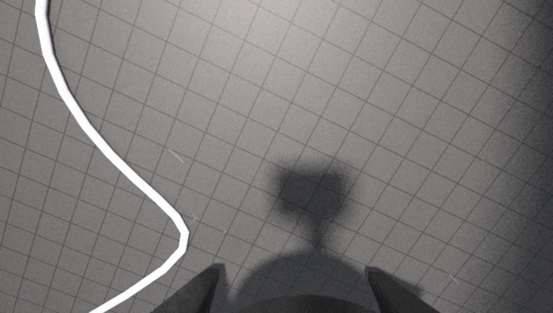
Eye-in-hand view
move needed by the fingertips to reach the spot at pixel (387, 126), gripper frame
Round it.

5 centimeters right, 8 centimeters up, 1 centimeter forward.

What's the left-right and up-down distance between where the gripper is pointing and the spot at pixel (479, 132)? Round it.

9 centimeters right, 8 centimeters up.

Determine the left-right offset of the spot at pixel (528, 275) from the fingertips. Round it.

14 centimeters right.

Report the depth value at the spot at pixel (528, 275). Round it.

19 centimeters.

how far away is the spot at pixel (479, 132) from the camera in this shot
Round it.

17 centimeters.

